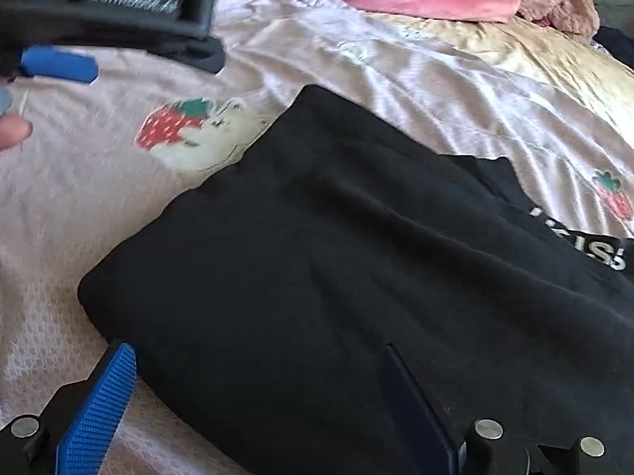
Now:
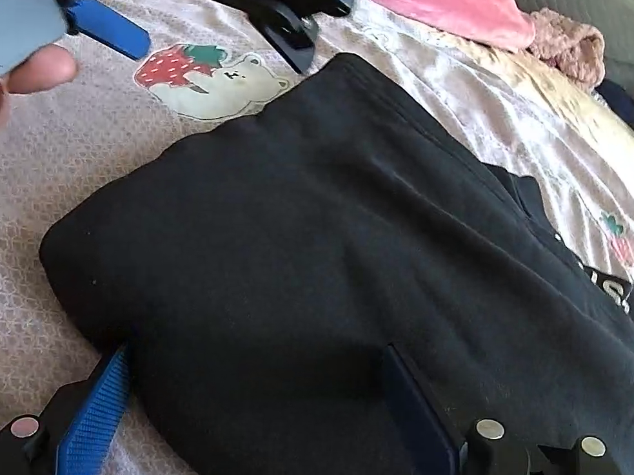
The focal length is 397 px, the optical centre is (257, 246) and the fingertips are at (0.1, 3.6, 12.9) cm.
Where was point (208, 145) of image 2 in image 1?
[197, 201]
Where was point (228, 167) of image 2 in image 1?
[214, 217]
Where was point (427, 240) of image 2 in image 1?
[392, 246]
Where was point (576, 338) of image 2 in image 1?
[537, 310]
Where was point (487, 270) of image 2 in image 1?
[452, 264]
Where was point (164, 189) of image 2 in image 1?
[165, 244]
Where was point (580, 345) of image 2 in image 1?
[542, 314]
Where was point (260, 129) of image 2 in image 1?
[240, 173]
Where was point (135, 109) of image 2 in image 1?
[140, 172]
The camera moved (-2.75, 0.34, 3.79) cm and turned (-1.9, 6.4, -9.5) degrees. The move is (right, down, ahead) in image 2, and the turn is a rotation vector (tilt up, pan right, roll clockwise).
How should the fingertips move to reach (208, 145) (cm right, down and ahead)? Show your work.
In image 1: (197, 201)
Lens distortion: small
Without the rotation = (197, 201) rotated by (1.9, -6.4, 9.5) degrees = (160, 173)
Shift in x = 160 - 208 = -48 px
Pixels from centre = 160 - 257 = -97 px
Depth = (focal length * move right - pixels from centre * move ahead) / shift = (397 * (-2.75) - (-97) * 3.79) / (-48) = (-1091.75 - (-367.63)) / (-48) = -724.12 / (-48) = 15.1 cm
Right of the camera = (x - centre x) * depth / focal length = (208 - 257) * 15.1 / 397 = -1.9 cm
Down from the camera = (y - centre y) * depth / focal length = (145 - 246) * 15.1 / 397 = -3.8 cm
From the fingertips = (right, down, depth) - fingertips = (-1.9, -3.8, 15.1) - (0.1, 3.6, 12.9) = (-2.0, -7.4, 2.2) cm
Would the fingertips close on that exact spot? no
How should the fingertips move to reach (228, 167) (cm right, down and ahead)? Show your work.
In image 1: (214, 217)
Lens distortion: small
Without the rotation = (214, 217) rotated by (1.9, -6.4, 9.5) degrees = (175, 193)
Shift in x = 175 - 228 = -53 px
Pixels from centre = 175 - 257 = -82 px
Depth = (focal length * move right - pixels from centre * move ahead) / shift = (397 * (-2.75) - (-82) * 3.79) / (-53) = (-1091.75 - (-310.78)) / (-53) = -780.97 / (-53) = 14.7 cm
Right of the camera = (x - centre x) * depth / focal length = (228 - 257) * 14.7 / 397 = -1.1 cm
Down from the camera = (y - centre y) * depth / focal length = (167 - 246) * 14.7 / 397 = -2.9 cm
From the fingertips = (right, down, depth) - fingertips = (-1.1, -2.9, 14.7) - (0.1, 3.6, 12.9) = (-1.2, -6.5, 1.8) cm
Would the fingertips close on that exact spot? no
